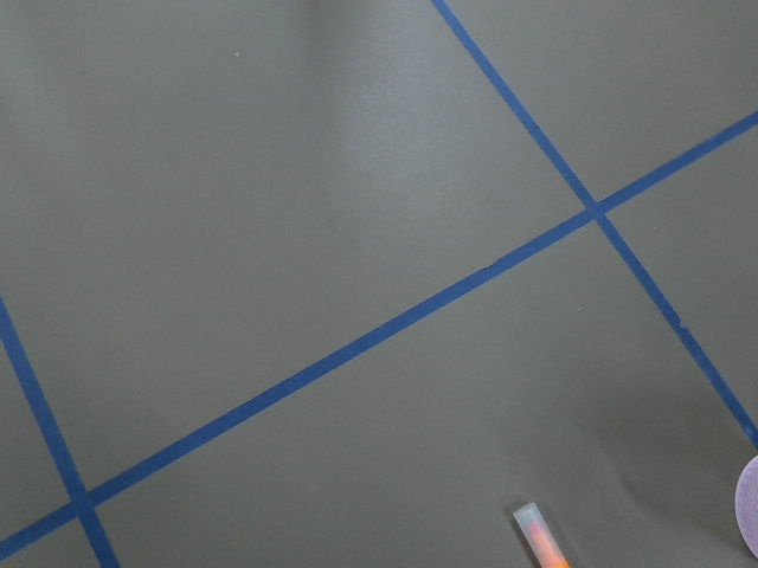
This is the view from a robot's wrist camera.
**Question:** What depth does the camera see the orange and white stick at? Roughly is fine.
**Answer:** 344 millimetres

